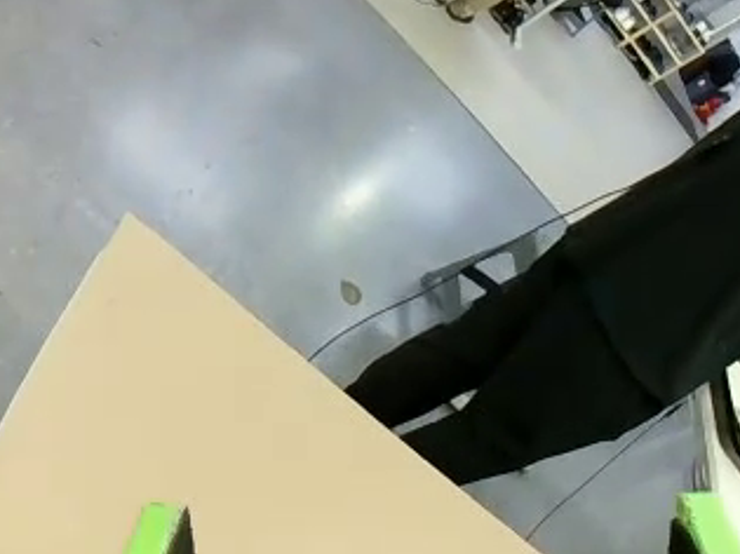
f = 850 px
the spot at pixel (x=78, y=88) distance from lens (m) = 1.85
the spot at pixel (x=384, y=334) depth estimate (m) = 2.33
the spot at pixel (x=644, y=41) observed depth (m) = 5.68
